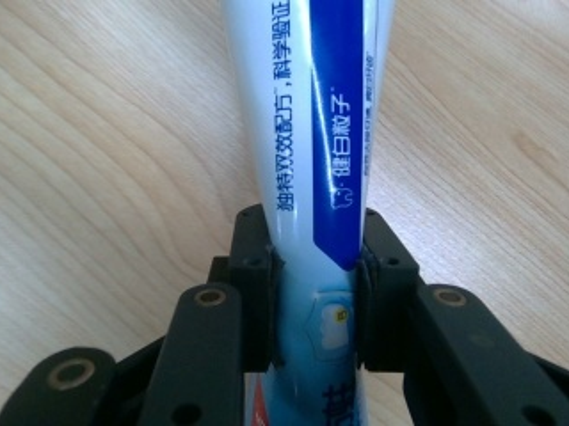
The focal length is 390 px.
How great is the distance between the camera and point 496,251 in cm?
16.4

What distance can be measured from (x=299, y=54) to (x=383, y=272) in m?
0.04

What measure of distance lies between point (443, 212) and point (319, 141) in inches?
4.50

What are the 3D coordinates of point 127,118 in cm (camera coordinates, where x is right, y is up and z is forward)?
(-6.8, 4.1, 16.3)

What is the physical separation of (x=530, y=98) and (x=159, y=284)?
17.8cm

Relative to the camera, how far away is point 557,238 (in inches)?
6.54

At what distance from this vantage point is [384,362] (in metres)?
0.08

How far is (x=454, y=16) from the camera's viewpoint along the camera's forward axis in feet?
0.56

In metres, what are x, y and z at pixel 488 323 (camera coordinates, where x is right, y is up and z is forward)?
(0.033, -0.018, 0.063)

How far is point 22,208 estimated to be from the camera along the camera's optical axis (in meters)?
0.16

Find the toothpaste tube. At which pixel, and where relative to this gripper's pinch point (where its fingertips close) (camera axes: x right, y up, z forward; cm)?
[319,134], offset (0.1, 2.2, -4.4)

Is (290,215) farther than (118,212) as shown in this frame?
No

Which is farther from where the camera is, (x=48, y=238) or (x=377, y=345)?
(x=48, y=238)

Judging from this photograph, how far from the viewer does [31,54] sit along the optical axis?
6.41 inches

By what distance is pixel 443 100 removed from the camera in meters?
0.17

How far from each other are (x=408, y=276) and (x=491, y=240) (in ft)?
0.37

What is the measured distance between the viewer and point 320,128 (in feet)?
0.22
